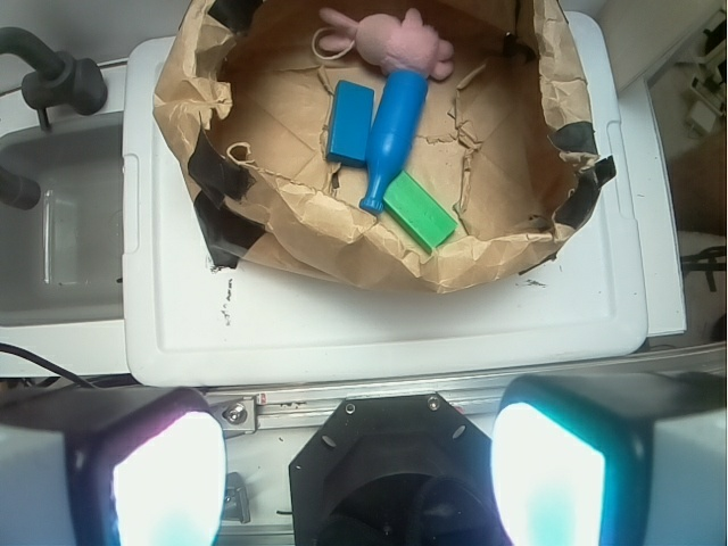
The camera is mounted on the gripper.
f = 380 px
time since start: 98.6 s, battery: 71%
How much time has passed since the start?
98.6 seconds

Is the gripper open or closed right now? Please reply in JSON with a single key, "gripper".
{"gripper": "open"}

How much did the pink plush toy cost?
I can't tell its price from the photo.

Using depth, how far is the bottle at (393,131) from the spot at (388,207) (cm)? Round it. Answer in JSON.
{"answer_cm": 6}

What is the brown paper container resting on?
A white plastic surface

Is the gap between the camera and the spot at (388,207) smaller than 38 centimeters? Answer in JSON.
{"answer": true}

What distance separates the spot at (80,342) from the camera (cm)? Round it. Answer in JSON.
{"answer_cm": 31}

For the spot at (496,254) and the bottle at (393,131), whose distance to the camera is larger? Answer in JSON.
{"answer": "bottle at (393,131)"}

